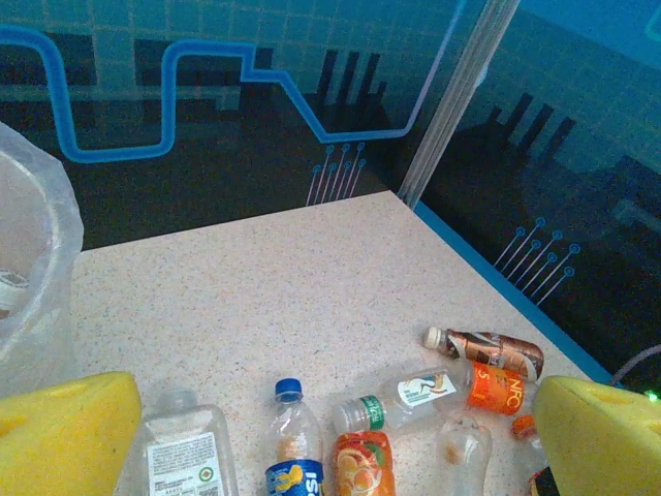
If this shot were printed on clear film and looked at from the back, would the white-capped bottle at (416,397) appear on the left or right of the blue-labelled bottle at (294,444)? left
Measuring horizontal pixel position from the image's left edge, is the blue-labelled bottle at (294,444) farther from that edge than the white-capped bottle at (416,397)? no
